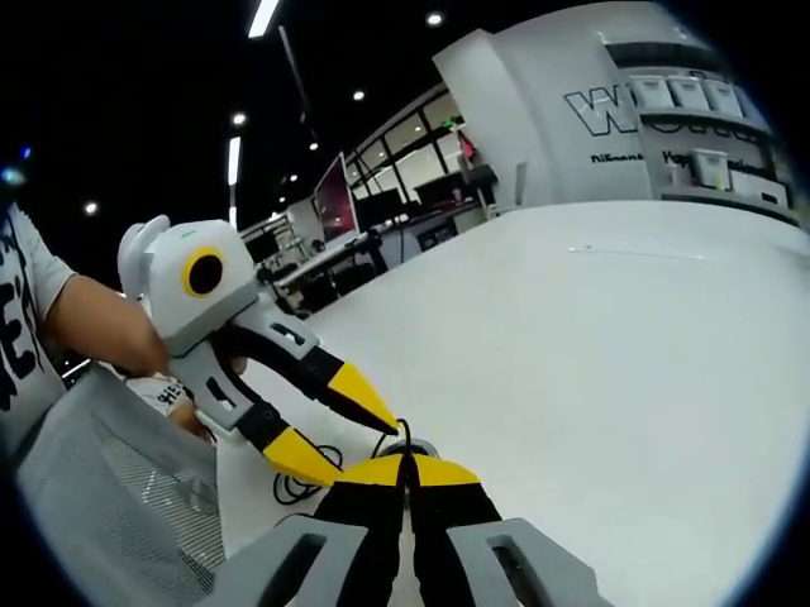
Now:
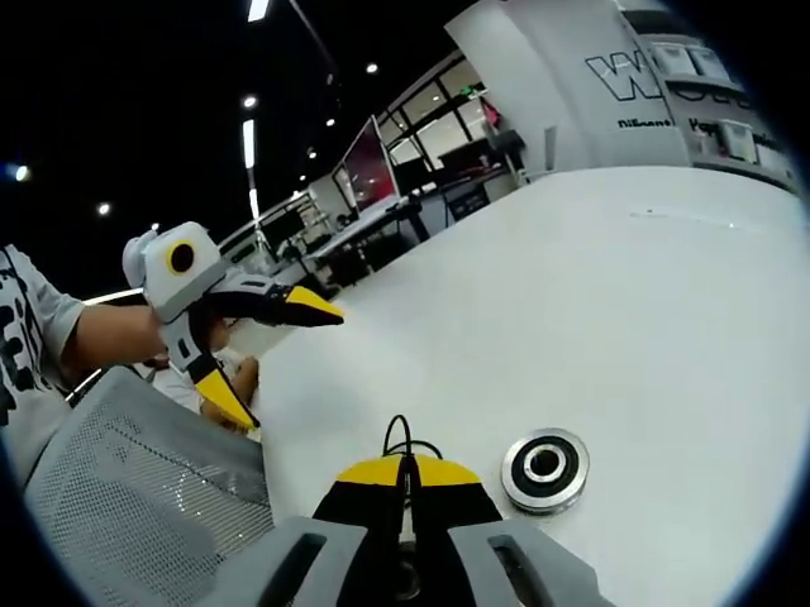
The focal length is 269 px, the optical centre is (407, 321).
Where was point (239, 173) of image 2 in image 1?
[222, 190]
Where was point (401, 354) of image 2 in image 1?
hidden
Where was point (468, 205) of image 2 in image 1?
[437, 238]
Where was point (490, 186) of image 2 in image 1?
[460, 220]
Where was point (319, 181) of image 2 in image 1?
[298, 204]
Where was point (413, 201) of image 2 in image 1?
[373, 236]
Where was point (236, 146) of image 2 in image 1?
[221, 162]
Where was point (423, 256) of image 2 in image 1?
[374, 288]
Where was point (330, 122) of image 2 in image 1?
[314, 146]
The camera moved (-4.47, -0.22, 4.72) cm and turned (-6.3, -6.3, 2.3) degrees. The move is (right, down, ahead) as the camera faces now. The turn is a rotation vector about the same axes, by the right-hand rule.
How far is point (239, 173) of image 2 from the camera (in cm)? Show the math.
Match in image 1: (222, 190)
Lens distortion: too large to triangulate
Depth ≈ 279.9 cm
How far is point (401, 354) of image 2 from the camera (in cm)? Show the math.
Match in image 1: hidden, so can't triangulate
Depth ≈ 26.7 cm
